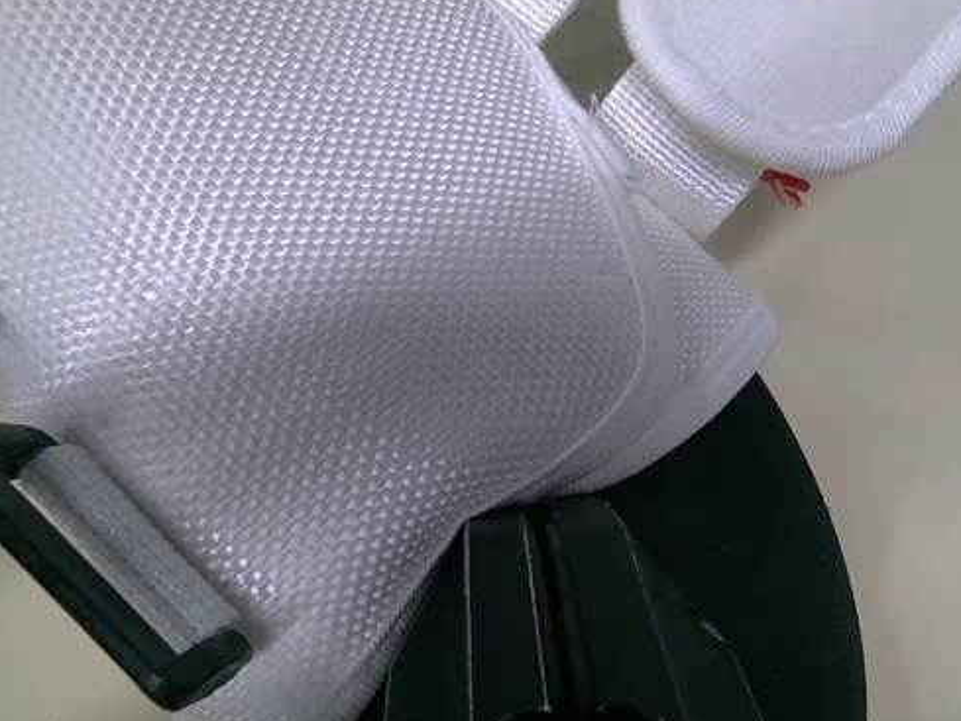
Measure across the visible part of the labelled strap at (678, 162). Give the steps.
Real span ≈ 2.5 cm
Edges: (603, 99), (734, 209)
Span in pixels = √((734 − 603)² + (209 − 99)²) = 171 px
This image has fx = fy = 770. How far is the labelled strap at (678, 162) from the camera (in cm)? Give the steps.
Depth = focal length × real span / span in pixels = 770 × 2.5 / 171 = 11.3 cm
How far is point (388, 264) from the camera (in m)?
0.078
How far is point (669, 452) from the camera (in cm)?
10.4
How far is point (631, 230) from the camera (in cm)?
9.5
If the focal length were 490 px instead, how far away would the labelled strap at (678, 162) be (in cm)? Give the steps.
Depth = focal length × real span / span in pixels = 490 × 2.5 / 171 = 7.2 cm
